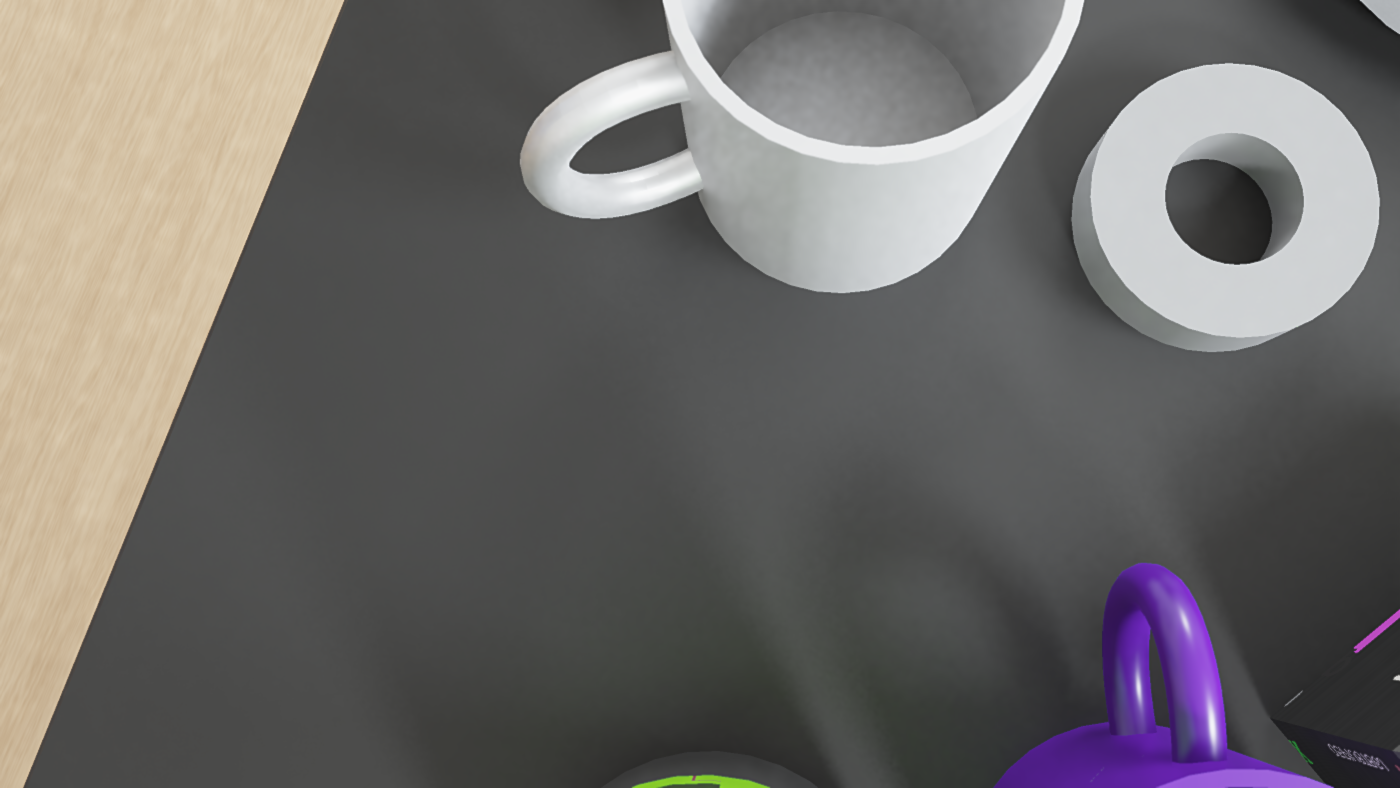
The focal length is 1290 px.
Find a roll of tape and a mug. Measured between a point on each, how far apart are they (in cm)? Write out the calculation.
Roll of tape: pixel (1284, 163), depth ~ 30.5 cm
Mug: pixel (826, 95), depth ~ 32.6 cm
Gap across the image ~ 10.8 cm
Depth gap = 32.6 - 30.5 = 2.1 cm
Total distance = sqrt(gap across the image**2 + depth gap**2) = sqrt(10.8**2 + 2.1**2) = 11.0 cm
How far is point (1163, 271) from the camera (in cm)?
30.0
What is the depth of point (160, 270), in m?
1.13
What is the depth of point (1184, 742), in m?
0.24
